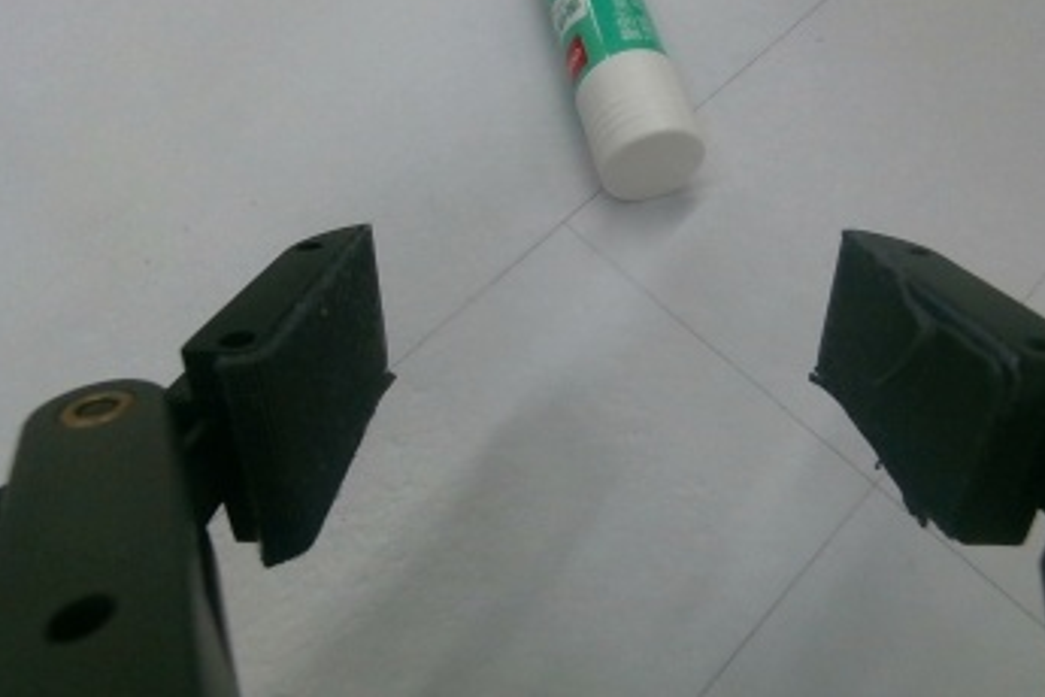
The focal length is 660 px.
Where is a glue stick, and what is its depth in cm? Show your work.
Position in the image: (637, 119)
Endpoints: (576, 90), (668, 60)
Size in the image = sqrt((668 - 576)^2 + (90 - 60)^2) = 97 px
Physical size ≈ 2.3 cm
Depth = focal length * physical size / size in the image = 660 * 2.3 / 97 = 15.6 cm
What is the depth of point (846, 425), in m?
0.141
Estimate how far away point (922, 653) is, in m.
0.122
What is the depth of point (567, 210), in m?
0.167
